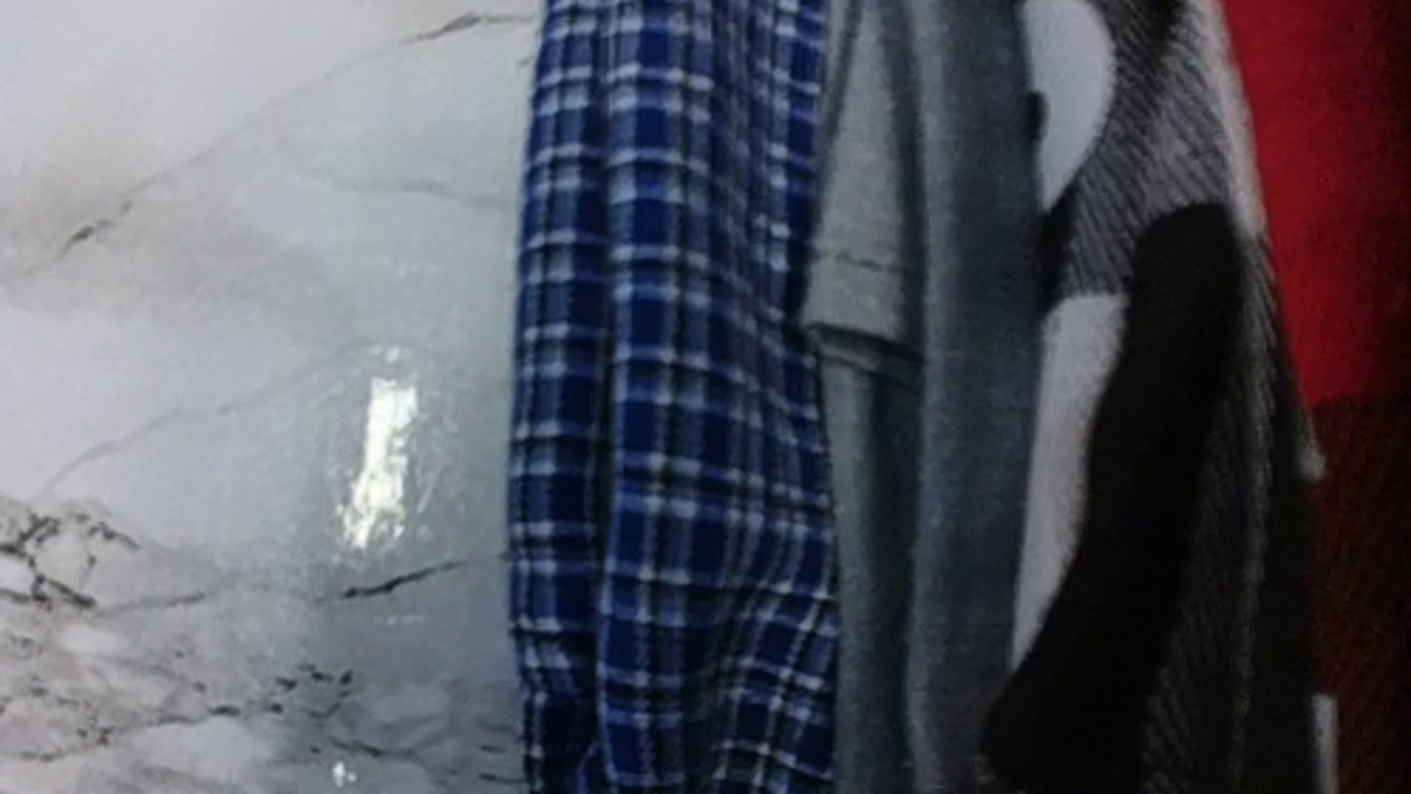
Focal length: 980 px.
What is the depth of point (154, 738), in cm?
9.2
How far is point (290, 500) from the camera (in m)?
0.101
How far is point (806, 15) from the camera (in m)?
0.100
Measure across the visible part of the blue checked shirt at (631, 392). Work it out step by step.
Actual span ≈ 2.8 cm
Edges: (517, 392), (817, 392)
Span in the image = 817 - 517 = 300 px
